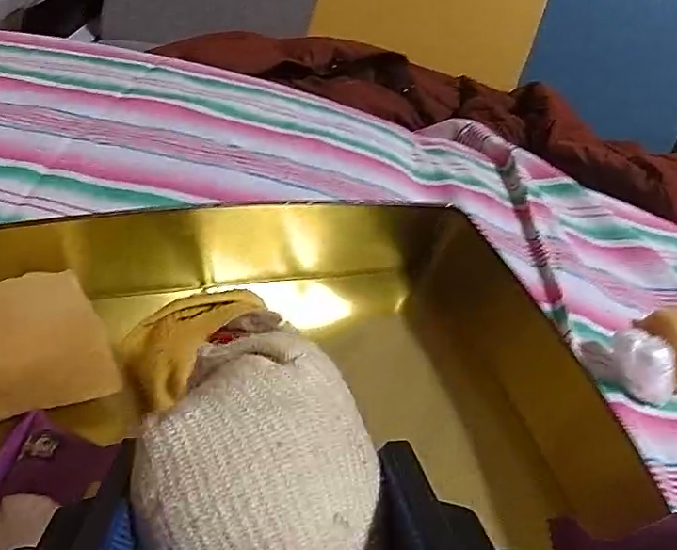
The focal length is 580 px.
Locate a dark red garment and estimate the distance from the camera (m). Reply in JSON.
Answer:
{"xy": [513, 110], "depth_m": 0.874}

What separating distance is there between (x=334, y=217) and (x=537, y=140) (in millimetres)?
591

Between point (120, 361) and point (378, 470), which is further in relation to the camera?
point (120, 361)

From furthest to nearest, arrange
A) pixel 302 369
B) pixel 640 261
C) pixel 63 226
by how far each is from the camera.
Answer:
pixel 640 261, pixel 63 226, pixel 302 369

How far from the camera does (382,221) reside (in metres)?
0.309

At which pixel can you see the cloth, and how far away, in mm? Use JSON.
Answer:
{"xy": [653, 544], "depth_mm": 137}

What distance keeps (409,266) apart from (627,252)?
0.810ft

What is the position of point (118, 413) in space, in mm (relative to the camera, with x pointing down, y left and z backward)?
(57, 90, -222)

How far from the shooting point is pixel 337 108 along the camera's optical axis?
1.636 ft

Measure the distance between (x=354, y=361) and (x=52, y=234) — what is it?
0.155 m

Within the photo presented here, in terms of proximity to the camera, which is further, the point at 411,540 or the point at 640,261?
the point at 640,261

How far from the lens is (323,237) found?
30.1 cm

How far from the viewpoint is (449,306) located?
1.072 feet

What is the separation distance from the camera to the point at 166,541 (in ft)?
0.289

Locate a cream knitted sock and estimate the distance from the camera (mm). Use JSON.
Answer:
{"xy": [266, 534], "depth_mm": 86}

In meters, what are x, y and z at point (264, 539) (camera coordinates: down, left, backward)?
(0.042, 0.011, -0.085)

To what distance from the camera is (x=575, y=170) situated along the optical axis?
0.700 m

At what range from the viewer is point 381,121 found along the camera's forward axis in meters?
0.508

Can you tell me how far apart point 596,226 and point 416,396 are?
0.296 m

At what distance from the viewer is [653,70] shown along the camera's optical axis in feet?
3.100
